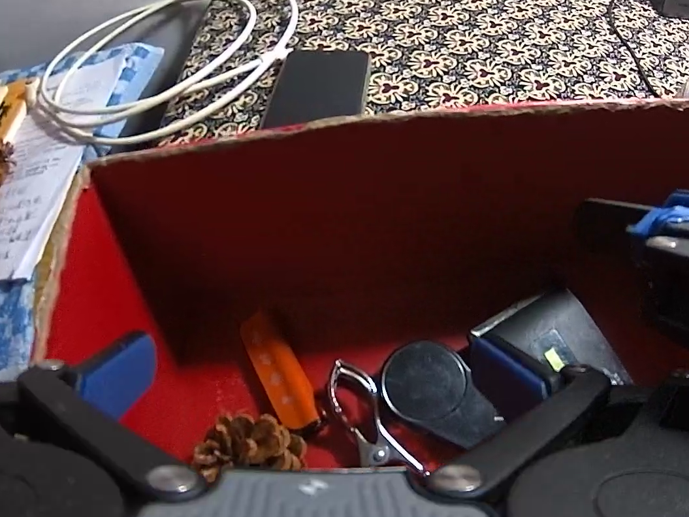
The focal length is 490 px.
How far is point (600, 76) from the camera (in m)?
0.361
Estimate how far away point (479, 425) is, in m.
0.200
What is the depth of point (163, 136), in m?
0.367
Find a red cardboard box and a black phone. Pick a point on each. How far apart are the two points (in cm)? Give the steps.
Red cardboard box: at (379, 233), depth ≈ 21.5 cm
Black phone: at (318, 83), depth ≈ 36.8 cm
Gap in the image plane ≈ 11.5 cm
Depth gap = 36.8 - 21.5 = 15.3 cm
Straight-line distance = sqrt(gap in the image plane^2 + depth gap^2) = sqrt(11.5^2 + 15.3^2) = 19.1 cm
